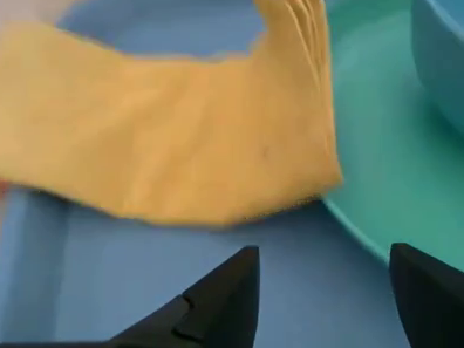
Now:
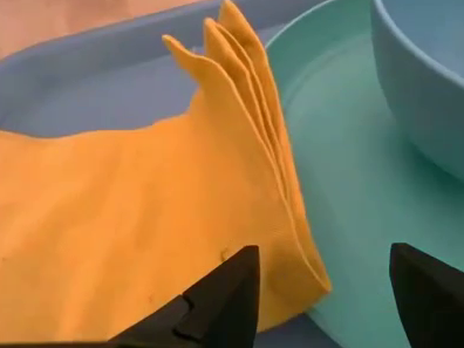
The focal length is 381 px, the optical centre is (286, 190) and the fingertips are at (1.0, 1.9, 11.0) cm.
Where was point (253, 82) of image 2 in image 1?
[312, 26]
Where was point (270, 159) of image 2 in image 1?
[311, 83]
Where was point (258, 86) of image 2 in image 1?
[315, 30]
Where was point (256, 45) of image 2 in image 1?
out of view
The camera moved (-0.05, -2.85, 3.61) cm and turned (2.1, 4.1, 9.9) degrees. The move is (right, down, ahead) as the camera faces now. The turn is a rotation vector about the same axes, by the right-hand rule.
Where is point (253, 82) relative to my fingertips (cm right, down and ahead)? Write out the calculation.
Match in image 1: (312, 26)
Lens distortion: small
With the camera's turn undone = (312, 26) rotated by (-2.1, -4.1, -9.9) degrees = (258, 43)
Disparity in y = 43 - 82 = -39 px
Pixels from centre = 43 - 190 = -147 px
Depth = (focal length × move down - pixels from centre × move ahead) / disparity = (381 × (-2.85) - (-147) × 3.61) / (-39) = (-1085.85 - (-530.67)) / (-39) = -555.18 / (-39) = 14.2 cm
Right of the camera = (x - centre x) × depth / focal length = (253 - 286) × 14.2 / 381 = -1.2 cm
Down from the camera = (y - centre y) × depth / focal length = (82 - 190) × 14.2 / 381 = -4.0 cm
Offset = (right, down, depth) - fingertips = (-1.2, -4.0, 14.2) - (1.0, 1.9, 11.0) = (-2.2, -5.9, 3.2) cm
Between the fingers? no
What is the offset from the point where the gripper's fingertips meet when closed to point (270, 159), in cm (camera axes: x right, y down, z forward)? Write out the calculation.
Match in image 1: (311, 83)
Lens distortion: small
With the camera's turn undone = (311, 83) rotated by (-2.1, -4.1, -9.9) degrees = (266, 98)
Disparity in y = 98 - 159 = -61 px
Pixels from centre = 98 - 190 = -92 px
Depth = (focal length × move down - pixels from centre × move ahead) / disparity = (381 × (-2.85) - (-92) × 3.61) / (-61) = (-1085.85 - (-332.12)) / (-61) = -753.73 / (-61) = 12.4 cm
Right of the camera = (x - centre x) × depth / focal length = (270 - 286) × 12.4 / 381 = -0.5 cm
Down from the camera = (y - centre y) × depth / focal length = (159 - 190) × 12.4 / 381 = -1.0 cm
Offset = (right, down, depth) - fingertips = (-0.5, -1.0, 12.4) - (1.0, 1.9, 11.0) = (-1.5, -2.9, 1.4) cm
Between the fingers? no
